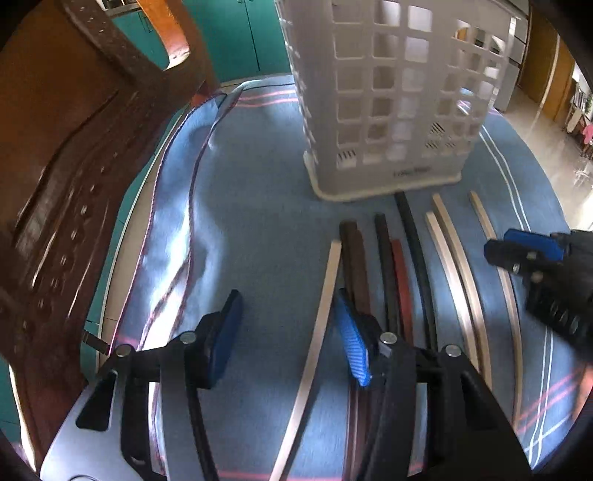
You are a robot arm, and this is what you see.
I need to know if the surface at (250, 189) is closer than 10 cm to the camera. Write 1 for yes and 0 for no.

0

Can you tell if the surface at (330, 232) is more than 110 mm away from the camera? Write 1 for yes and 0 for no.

1

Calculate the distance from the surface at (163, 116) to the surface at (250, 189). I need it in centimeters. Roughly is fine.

Just about 9 cm.

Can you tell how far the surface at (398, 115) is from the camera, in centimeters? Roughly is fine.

10 cm, roughly.

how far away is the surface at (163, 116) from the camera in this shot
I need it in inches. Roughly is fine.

5 in or so.

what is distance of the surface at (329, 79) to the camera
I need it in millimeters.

83 mm.

